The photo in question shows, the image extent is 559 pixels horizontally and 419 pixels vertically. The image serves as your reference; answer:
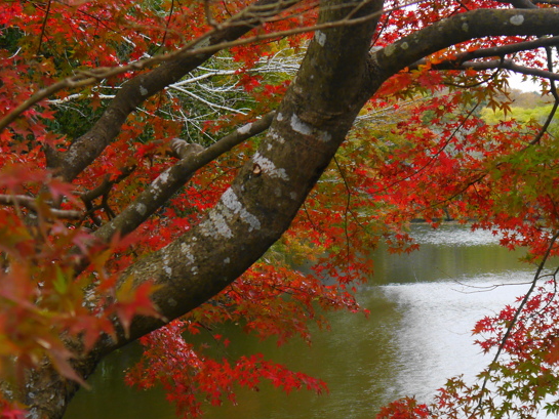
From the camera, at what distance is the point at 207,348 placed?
11032 mm

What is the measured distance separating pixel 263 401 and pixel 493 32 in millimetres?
7009

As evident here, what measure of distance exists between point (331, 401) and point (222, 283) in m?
6.57

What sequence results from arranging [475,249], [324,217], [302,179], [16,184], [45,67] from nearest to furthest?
[16,184]
[302,179]
[45,67]
[324,217]
[475,249]

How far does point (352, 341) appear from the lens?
10.9 meters

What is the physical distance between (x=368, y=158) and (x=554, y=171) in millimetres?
1906

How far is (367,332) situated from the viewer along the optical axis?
37.6ft

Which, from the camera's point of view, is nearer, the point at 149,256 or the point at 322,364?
the point at 149,256

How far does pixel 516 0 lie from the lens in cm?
261

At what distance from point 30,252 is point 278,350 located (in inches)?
384

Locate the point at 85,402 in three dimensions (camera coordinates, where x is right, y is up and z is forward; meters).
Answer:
(-2.40, -2.41, 8.84)

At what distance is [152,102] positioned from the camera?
474 cm

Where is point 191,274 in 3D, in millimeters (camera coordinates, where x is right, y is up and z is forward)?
(-265, -199, 2160)

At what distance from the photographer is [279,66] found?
8.52 m

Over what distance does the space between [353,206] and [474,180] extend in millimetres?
857

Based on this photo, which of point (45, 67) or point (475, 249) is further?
point (475, 249)

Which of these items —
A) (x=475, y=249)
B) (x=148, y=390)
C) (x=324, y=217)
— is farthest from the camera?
(x=475, y=249)

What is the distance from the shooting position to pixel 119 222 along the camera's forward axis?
2398 mm

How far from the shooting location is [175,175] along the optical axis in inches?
100

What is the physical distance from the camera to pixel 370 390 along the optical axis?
8642 mm

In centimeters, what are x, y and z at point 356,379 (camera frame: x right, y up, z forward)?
(102, -226, 912)

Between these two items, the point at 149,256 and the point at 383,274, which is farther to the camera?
the point at 383,274

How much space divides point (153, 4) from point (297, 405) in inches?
198
